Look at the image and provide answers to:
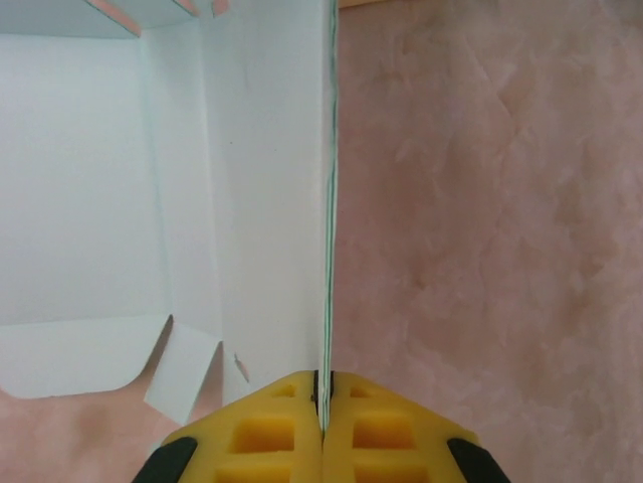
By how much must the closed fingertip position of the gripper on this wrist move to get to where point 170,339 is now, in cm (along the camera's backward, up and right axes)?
(-12.5, -1.7, -8.5)

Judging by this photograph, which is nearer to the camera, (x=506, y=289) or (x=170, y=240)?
(x=170, y=240)

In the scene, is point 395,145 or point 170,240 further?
point 395,145

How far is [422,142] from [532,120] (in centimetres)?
8.9

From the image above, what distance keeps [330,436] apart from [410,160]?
221 millimetres

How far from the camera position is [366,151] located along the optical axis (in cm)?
25.2

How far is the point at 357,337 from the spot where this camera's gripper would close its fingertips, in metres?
0.163

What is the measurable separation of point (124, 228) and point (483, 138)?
9.23 inches

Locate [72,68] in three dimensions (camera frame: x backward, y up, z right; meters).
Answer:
(-0.189, 0.085, -0.120)

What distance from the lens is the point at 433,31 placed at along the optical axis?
26.1 centimetres

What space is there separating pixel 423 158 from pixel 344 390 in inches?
8.27

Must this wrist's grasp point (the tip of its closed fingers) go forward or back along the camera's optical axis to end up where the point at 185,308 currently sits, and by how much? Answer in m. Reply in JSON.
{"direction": "forward", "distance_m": 0.122}

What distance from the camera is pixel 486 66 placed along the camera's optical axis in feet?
0.887

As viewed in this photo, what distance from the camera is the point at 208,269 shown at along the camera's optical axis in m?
0.202

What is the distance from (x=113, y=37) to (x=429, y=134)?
0.619 ft

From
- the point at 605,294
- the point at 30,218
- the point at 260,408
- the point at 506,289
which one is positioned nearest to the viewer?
the point at 260,408

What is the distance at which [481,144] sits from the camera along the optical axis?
0.271 meters

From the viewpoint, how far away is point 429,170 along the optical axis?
0.262 m

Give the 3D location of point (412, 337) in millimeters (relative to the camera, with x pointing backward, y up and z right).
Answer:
(-262, -61, 60)

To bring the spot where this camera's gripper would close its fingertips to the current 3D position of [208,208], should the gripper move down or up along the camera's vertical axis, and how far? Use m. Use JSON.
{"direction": "up", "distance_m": 0.054}

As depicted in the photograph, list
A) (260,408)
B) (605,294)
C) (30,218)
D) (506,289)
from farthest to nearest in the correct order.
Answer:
(605,294), (506,289), (30,218), (260,408)

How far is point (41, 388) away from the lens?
202mm

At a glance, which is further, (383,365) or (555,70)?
(555,70)

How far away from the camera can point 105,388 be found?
209mm

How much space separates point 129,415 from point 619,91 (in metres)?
0.404

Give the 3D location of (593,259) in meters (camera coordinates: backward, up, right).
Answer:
(-0.296, -0.010, 0.205)

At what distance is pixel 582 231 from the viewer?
0.960 feet
